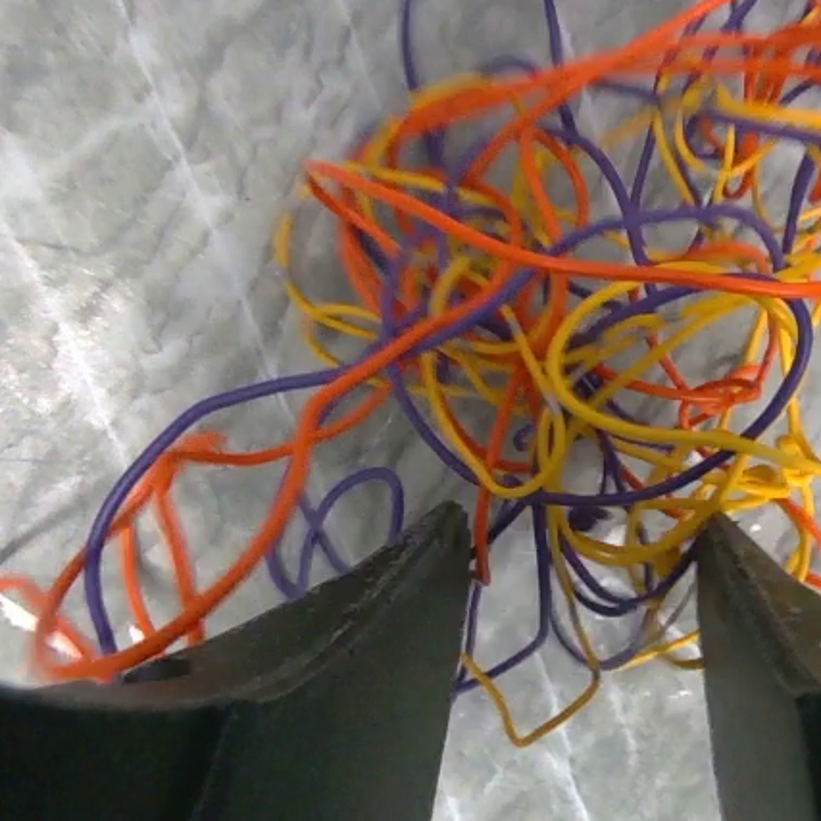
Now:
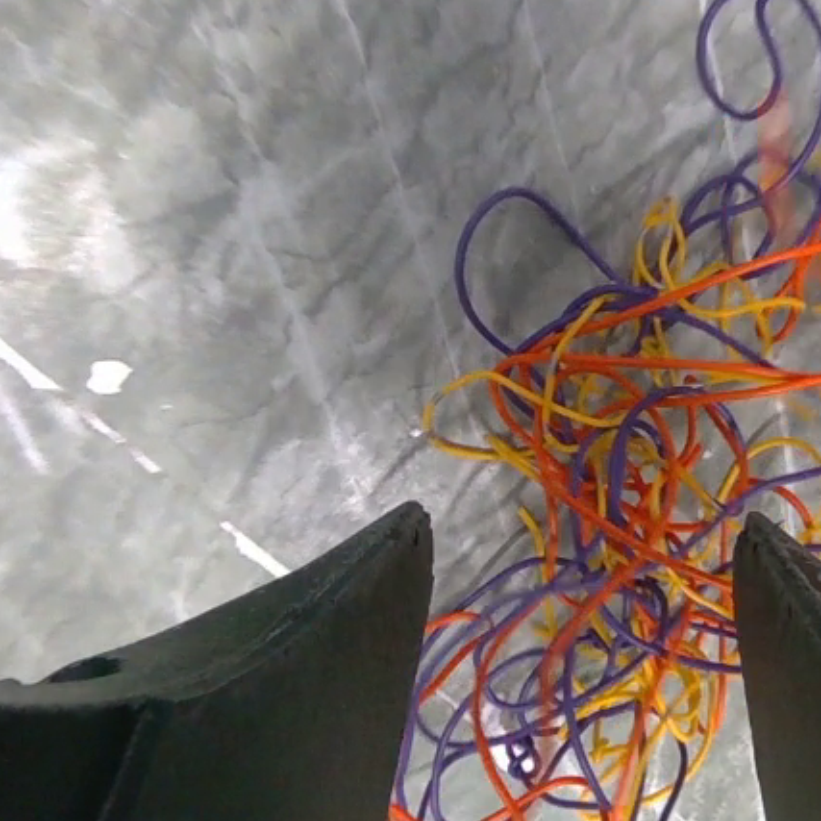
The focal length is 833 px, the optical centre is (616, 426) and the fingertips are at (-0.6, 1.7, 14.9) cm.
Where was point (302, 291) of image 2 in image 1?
[68, 291]
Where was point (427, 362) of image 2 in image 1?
[240, 375]
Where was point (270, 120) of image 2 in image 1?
[8, 83]
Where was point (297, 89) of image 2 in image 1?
[41, 46]
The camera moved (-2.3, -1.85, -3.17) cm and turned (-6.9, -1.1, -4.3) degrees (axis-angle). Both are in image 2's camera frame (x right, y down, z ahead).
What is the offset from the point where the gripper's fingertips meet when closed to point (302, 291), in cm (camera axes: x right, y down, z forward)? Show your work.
Match in image 1: (68, 291)
Lens distortion: small
Corrected for the turn = (68, 291) rotated by (6.9, 1.1, 4.3) degrees = (90, 147)
Shift in x = 90 - 302 = -212 px
Pixels from centre = 90 - 616 = -526 px
Depth = (focal length * move right - pixels from centre * move ahead) / shift = (833 * (-2.3) - (-526) * (-3.17)) / (-212) = (-1915.9 - 1667.42) / (-212) = -3583.32 / (-212) = 16.9 cm
Right of the camera = (x - centre x) * depth / focal length = (302 - 616) * 16.9 / 833 = -6.4 cm
Down from the camera = (y - centre y) * depth / focal length = (291 - 426) * 16.9 / 833 = -2.7 cm
Offset = (right, down, depth) - fingertips = (-6.4, -2.7, 16.9) - (-0.6, 1.7, 14.9) = (-5.8, -4.4, 2.0) cm
Is that point where the fingertips would close? no
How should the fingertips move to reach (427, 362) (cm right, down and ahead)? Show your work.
Match in image 1: (240, 375)
Lens distortion: small
Corrected for the turn = (240, 375) rotated by (6.9, 1.1, 4.3) degrees = (262, 246)
Shift in x = 262 - 427 = -165 px
Pixels from centre = 262 - 616 = -354 px
Depth = (focal length * move right - pixels from centre * move ahead) / shift = (833 * (-2.3) - (-354) * (-3.17)) / (-165) = (-1915.9 - 1122.18) / (-165) = -3038.08 / (-165) = 18.4 cm
Right of the camera = (x - centre x) * depth / focal length = (427 - 616) * 18.4 / 833 = -4.2 cm
Down from the camera = (y - centre y) * depth / focal length = (362 - 426) * 18.4 / 833 = -1.4 cm
Offset = (right, down, depth) - fingertips = (-4.2, -1.4, 18.4) - (-0.6, 1.7, 14.9) = (-3.6, -3.1, 3.5) cm
Is that point where the fingertips would close? no
